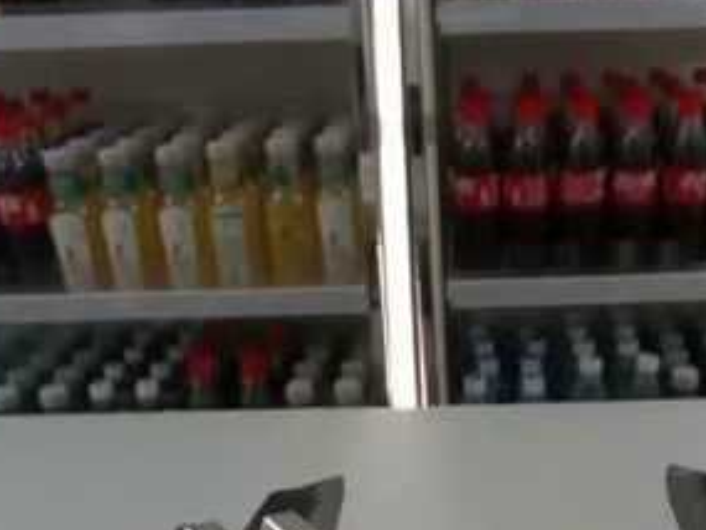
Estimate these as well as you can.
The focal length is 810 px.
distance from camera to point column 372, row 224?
Point column 372, row 224 sits about 1002 mm away.

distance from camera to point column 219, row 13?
Point column 219, row 13 sits about 1076 mm away.

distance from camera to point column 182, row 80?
Point column 182, row 80 sits about 1459 mm away.

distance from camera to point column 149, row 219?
Point column 149, row 219 sits about 1182 mm away.

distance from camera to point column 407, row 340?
Point column 407, row 340 sits about 1025 mm away.

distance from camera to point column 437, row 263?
Point column 437, row 263 sits about 1039 mm away.

